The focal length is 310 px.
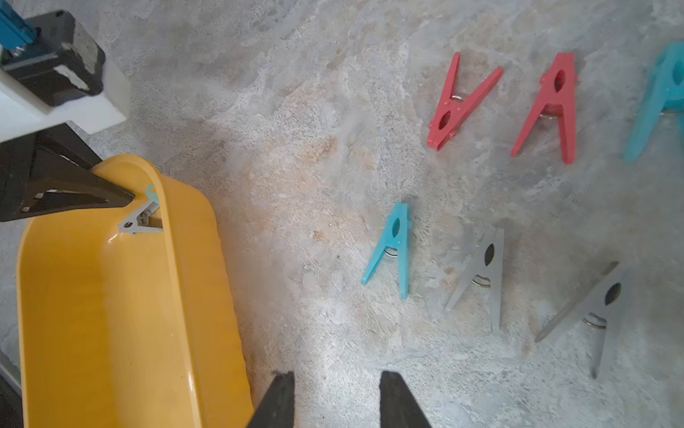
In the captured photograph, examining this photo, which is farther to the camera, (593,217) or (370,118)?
(370,118)

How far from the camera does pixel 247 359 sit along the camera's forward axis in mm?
242

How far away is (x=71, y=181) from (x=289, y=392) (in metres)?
0.225

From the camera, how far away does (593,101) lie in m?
0.171

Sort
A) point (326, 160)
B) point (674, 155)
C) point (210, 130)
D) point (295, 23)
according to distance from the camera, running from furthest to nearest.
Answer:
point (210, 130), point (295, 23), point (326, 160), point (674, 155)

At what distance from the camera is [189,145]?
0.287 meters

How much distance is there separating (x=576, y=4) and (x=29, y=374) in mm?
430

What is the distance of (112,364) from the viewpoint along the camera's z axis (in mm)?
274

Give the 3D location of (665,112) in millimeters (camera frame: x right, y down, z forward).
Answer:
(163, -48, 158)

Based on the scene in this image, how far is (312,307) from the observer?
0.740 ft

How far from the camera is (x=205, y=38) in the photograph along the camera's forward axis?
0.291m

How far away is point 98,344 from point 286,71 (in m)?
0.276

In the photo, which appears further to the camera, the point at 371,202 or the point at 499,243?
the point at 371,202

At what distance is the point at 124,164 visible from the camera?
22.1 centimetres

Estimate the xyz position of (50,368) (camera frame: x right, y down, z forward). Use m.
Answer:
(-0.227, 0.111, 0.237)

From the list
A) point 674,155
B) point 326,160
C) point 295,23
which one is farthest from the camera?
point 295,23

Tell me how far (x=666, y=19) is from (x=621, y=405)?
18.5cm

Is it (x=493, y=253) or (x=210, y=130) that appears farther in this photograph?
(x=210, y=130)

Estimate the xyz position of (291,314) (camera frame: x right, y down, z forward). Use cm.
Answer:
(-3.8, 7.0, 23.1)

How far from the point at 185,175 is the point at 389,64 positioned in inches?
7.99

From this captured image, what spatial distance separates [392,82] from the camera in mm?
215

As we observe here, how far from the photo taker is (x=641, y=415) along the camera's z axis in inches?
6.10
